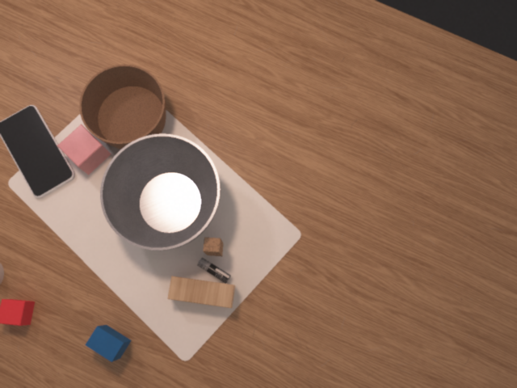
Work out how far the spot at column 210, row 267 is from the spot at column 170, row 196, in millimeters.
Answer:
124
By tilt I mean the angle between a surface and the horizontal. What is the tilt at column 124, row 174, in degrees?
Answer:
68
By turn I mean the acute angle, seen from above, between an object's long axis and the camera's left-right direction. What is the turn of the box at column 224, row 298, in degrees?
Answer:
8
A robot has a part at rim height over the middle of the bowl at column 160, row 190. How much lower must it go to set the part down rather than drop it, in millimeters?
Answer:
79
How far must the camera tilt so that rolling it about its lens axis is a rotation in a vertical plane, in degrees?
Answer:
77
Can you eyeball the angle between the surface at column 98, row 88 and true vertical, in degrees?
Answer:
8
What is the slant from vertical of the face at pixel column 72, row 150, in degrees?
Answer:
90
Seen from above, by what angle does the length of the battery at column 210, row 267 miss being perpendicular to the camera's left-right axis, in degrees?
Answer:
60
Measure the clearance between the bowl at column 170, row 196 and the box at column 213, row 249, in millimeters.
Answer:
6
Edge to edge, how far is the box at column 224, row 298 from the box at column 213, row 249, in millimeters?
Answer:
38
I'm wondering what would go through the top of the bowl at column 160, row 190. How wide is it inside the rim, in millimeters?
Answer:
154
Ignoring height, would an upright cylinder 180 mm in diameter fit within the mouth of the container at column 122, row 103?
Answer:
no
